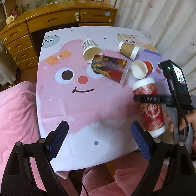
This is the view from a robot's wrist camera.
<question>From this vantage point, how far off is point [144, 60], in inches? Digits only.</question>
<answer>18.7</answer>
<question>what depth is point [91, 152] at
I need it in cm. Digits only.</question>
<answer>25.7</answer>
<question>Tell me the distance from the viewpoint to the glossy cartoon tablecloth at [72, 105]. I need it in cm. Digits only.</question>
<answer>31.0</answer>
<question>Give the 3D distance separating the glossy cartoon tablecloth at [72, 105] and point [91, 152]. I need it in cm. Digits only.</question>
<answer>17.1</answer>
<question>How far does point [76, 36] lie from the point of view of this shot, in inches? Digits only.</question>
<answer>18.6</answer>
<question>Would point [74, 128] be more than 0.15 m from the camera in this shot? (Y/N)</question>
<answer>Y</answer>
